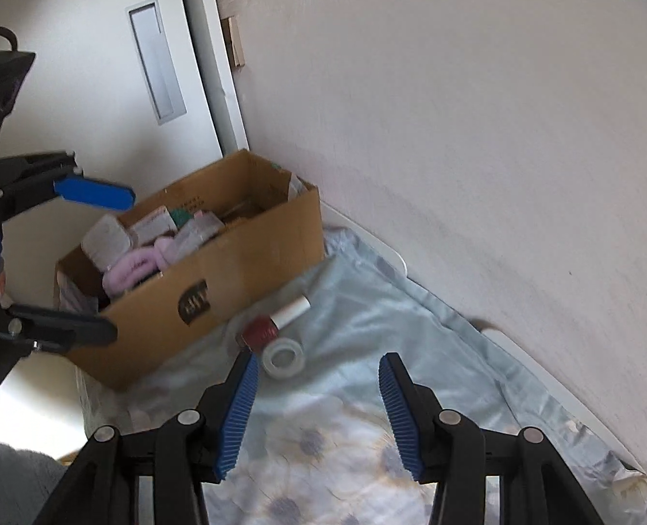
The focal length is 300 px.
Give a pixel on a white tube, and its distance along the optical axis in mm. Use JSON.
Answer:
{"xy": [291, 316], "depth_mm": 349}

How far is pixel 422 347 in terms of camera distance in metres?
0.33

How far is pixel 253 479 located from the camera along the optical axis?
23.8 centimetres

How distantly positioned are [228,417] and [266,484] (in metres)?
0.24

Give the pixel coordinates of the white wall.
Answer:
(487,125)

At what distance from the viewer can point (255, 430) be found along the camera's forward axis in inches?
10.69

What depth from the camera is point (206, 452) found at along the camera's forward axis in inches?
2.48

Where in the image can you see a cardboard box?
(221, 265)

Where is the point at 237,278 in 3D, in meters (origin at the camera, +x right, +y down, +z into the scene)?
(-0.100, 0.018, 0.334)

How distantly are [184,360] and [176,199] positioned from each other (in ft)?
0.78

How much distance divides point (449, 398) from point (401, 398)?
0.821 ft

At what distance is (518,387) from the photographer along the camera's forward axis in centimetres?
27.1

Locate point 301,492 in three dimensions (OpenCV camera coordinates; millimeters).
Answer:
(-20, 224, 227)

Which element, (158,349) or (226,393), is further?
(158,349)

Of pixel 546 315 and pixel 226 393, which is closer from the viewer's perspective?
pixel 226 393

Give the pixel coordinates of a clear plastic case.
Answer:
(107,243)

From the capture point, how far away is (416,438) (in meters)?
0.07

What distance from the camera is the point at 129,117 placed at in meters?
0.39

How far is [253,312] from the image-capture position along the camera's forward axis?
14.47 inches

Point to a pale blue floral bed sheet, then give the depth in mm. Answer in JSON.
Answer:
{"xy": [342, 439], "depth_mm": 265}

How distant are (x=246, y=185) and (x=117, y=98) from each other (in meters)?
0.29
